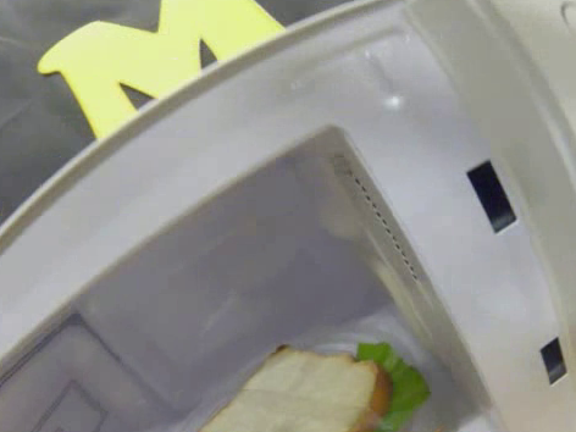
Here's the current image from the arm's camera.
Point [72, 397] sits 27.8 centimetres from the camera.
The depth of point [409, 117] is 10.4 centimetres.
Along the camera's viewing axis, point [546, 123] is 8.5 centimetres out.
